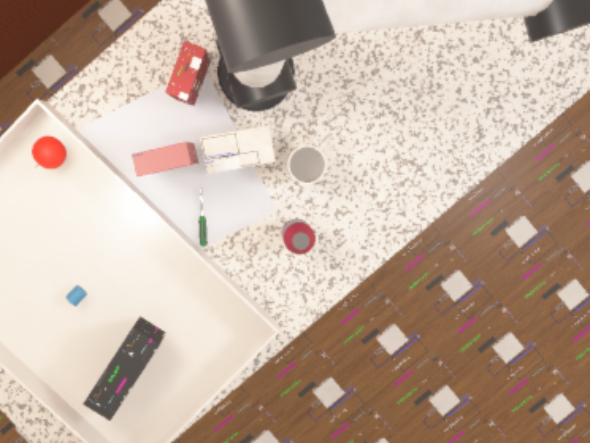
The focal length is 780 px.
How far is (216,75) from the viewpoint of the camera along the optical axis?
4.765 ft

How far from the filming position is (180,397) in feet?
4.917

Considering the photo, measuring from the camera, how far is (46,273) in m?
1.463

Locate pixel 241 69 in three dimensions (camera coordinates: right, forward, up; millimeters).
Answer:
(-51, 752, 146)

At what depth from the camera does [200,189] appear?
146.0 centimetres

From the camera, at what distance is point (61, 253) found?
1461 millimetres

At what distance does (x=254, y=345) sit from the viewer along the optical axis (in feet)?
4.876

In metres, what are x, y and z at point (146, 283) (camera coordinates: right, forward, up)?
(-0.283, 1.476, -0.118)

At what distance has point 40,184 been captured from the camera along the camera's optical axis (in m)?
1.448

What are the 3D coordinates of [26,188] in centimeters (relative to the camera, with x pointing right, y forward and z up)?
(-50.4, 144.7, 6.2)

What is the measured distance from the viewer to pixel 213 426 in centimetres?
226.2

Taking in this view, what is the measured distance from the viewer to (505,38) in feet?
4.846
